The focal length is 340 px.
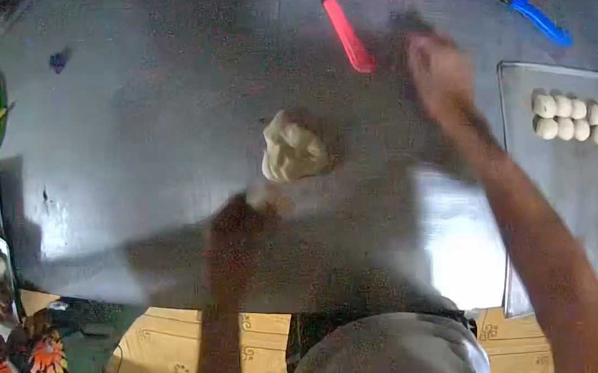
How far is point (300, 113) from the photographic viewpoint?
1.647ft

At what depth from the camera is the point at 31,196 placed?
24.05 inches

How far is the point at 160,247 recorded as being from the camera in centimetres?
57.4

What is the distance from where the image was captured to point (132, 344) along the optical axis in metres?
1.658

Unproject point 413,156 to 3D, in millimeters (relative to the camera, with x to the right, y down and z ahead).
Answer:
(172, -48, 496)

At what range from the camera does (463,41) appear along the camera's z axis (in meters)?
0.460

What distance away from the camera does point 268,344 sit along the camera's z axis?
1496mm

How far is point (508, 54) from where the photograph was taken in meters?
0.446

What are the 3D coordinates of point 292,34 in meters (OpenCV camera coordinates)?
(-0.014, -0.238, 0.495)

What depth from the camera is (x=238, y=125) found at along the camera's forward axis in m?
0.519

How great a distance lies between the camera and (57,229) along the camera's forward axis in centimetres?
60.8

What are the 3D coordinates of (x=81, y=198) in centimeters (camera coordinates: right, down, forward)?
(-44.2, 0.9, 59.1)
